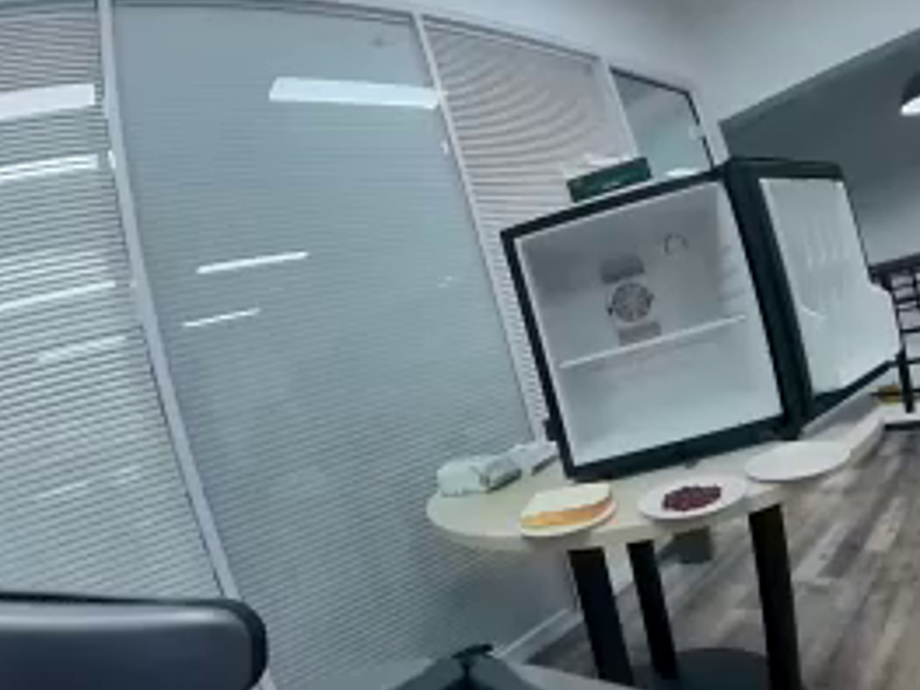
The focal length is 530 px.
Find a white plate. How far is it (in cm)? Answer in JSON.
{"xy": [732, 485], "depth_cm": 70.9}
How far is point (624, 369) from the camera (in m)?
1.110
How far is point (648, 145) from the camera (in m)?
2.750
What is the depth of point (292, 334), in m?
1.431
